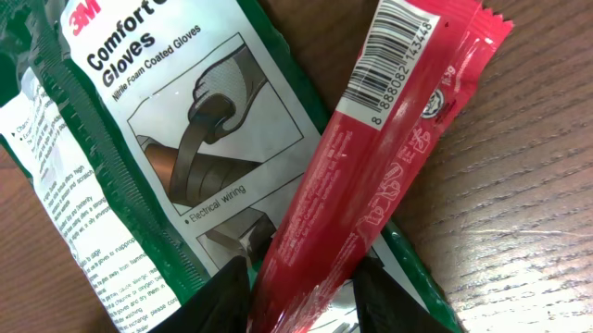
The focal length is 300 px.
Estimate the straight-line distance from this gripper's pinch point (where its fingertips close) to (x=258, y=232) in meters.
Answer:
0.017

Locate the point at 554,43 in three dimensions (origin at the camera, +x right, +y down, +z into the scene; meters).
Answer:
(0.063, -0.031, 0.073)

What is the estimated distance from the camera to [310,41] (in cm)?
9.1

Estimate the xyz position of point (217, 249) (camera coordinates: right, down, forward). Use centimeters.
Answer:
(-2.7, 2.8, 10.2)

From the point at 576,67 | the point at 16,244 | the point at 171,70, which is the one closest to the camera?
the point at 576,67

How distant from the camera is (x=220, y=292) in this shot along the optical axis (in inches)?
2.77

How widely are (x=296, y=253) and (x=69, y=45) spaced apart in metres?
0.108

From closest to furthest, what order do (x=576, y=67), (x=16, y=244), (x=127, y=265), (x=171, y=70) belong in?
1. (x=576, y=67)
2. (x=171, y=70)
3. (x=127, y=265)
4. (x=16, y=244)

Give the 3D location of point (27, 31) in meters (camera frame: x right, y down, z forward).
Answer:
(-0.106, -0.053, 0.117)

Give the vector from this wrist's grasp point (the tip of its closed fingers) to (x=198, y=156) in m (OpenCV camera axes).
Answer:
(-0.031, -0.037, 0.002)

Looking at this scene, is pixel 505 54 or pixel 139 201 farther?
pixel 139 201

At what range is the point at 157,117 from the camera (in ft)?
0.327

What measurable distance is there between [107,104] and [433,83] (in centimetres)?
10.5

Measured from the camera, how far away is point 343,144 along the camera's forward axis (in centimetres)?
7.3

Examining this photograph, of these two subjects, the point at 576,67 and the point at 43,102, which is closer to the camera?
the point at 576,67

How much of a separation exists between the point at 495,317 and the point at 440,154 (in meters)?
0.053

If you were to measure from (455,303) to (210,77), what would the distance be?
10.4 centimetres

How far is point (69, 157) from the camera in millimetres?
118

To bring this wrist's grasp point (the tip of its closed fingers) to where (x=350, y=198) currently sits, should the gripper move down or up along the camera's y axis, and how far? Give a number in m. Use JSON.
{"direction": "up", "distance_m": 0.026}

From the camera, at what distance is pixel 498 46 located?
2.80 inches

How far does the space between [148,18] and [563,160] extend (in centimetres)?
12.6

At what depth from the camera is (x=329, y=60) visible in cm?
9.1

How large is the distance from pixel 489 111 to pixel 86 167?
13.8cm

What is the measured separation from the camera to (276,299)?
0.271 feet

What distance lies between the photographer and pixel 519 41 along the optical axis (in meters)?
0.075

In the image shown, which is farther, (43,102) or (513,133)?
(43,102)

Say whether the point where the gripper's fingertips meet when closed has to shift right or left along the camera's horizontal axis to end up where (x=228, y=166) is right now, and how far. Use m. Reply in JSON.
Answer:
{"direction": "left", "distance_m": 0.021}
